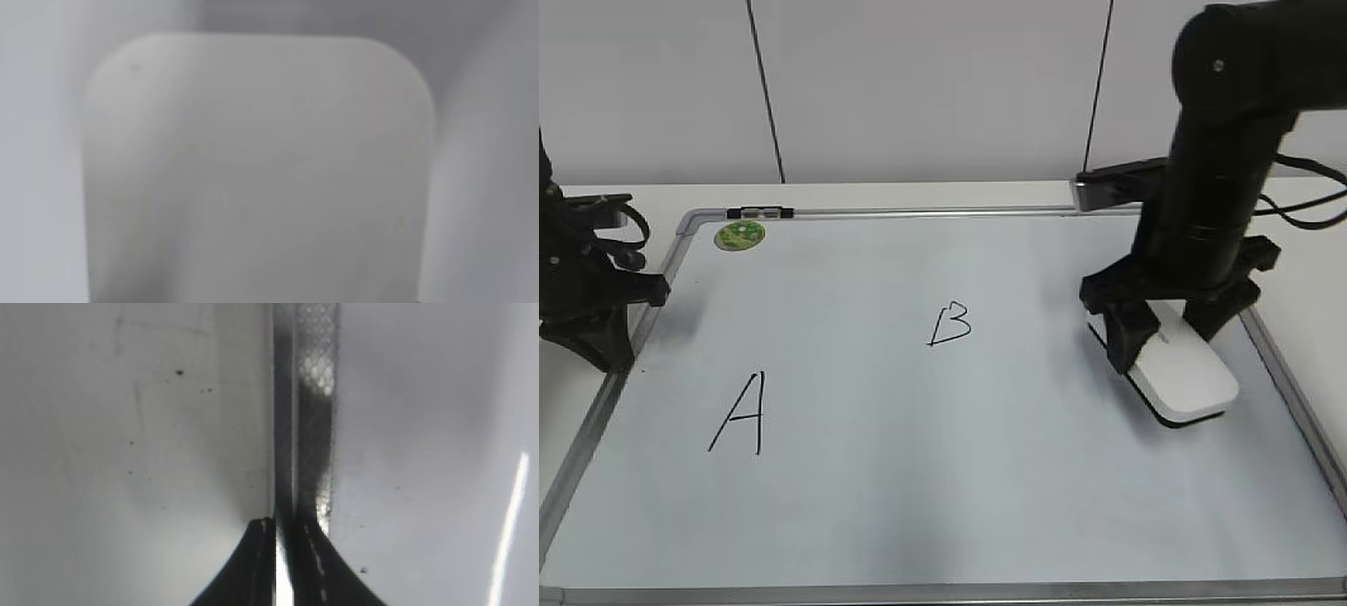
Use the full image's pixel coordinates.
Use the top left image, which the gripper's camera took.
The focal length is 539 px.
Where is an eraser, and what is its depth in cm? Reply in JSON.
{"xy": [252, 255], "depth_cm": 9.5}
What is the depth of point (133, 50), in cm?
8.9
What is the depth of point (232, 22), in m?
0.166
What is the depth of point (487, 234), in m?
0.188
